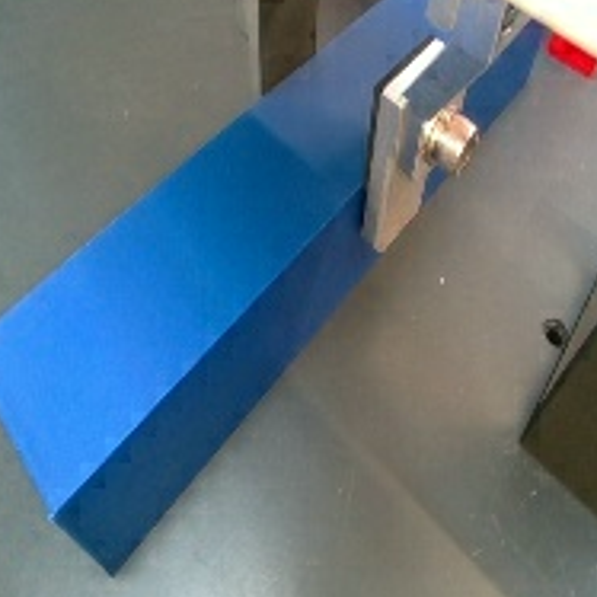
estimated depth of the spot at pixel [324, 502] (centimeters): 12.8
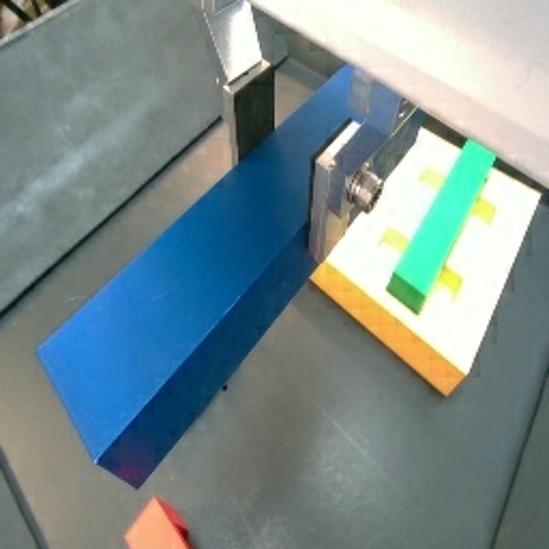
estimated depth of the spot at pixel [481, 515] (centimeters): 31.4
